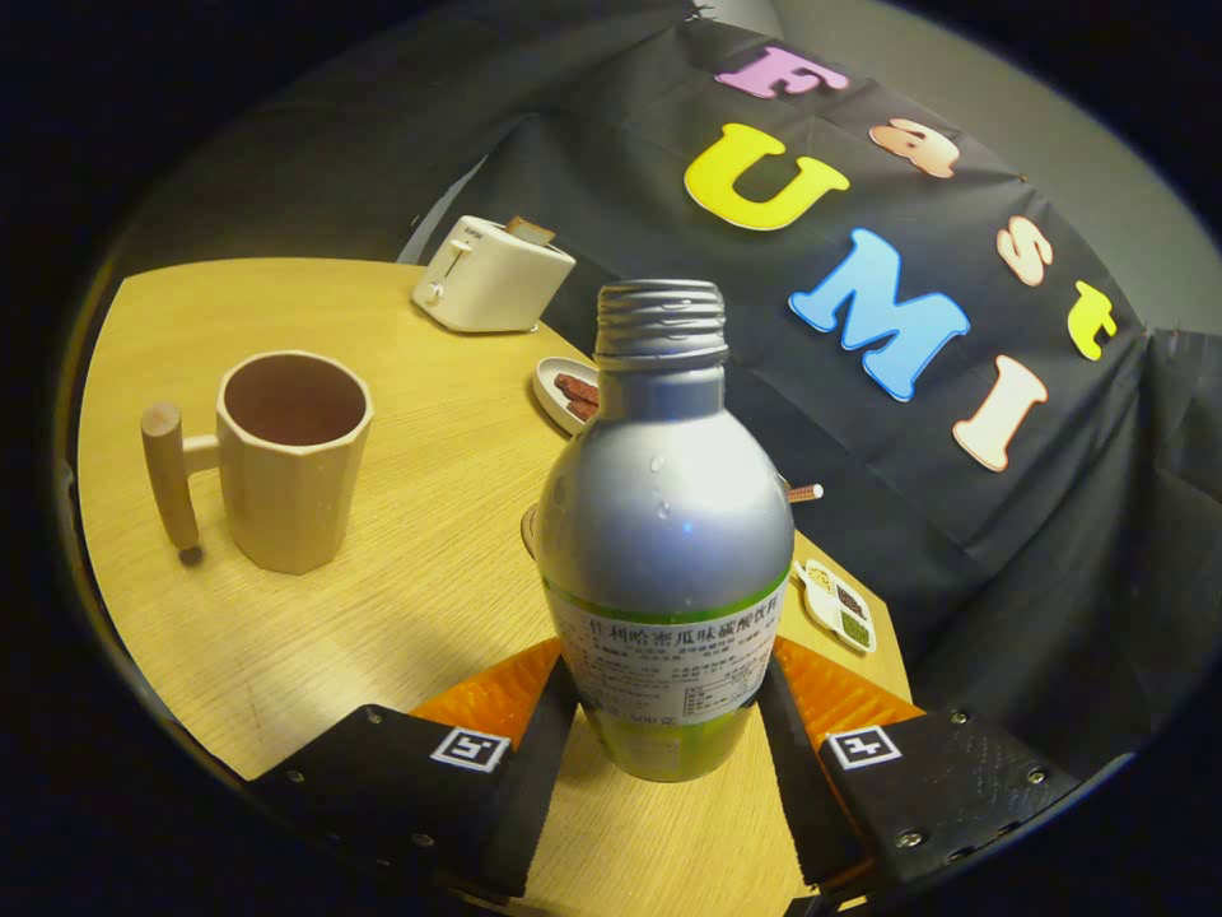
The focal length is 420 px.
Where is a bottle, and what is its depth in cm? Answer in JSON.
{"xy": [662, 534], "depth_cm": 7.8}
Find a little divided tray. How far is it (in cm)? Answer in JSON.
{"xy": [838, 599], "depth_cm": 50.6}
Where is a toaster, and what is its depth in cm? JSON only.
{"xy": [489, 275], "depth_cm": 49.8}
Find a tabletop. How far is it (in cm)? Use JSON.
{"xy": [355, 610], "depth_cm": 18.1}
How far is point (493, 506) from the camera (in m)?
0.323
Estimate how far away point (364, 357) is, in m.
0.374
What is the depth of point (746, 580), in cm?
8.4
